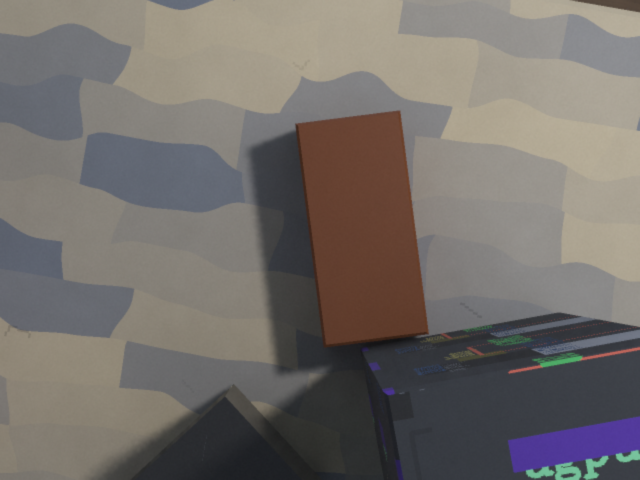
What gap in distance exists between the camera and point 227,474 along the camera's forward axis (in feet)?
1.72

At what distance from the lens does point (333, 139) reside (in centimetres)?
55.8

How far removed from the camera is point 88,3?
58.4cm

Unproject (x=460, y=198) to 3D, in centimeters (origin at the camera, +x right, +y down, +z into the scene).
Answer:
(4.3, -1.3, 58.3)

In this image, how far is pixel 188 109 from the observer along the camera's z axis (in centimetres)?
58.3

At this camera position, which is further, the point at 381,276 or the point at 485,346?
the point at 381,276

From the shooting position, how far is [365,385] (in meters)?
0.58

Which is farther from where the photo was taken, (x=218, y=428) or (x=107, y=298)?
(x=107, y=298)

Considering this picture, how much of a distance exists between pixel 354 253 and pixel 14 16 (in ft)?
0.42

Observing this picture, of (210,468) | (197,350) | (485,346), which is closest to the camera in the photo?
(485,346)

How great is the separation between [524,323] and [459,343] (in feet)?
0.17

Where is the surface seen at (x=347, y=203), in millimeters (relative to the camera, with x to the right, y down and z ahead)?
(8, -11, 558)

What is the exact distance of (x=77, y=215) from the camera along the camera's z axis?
583 mm

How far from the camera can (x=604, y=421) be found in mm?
375

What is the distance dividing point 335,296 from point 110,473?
0.298 ft

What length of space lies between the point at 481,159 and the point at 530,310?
0.05 m

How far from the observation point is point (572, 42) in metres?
0.58
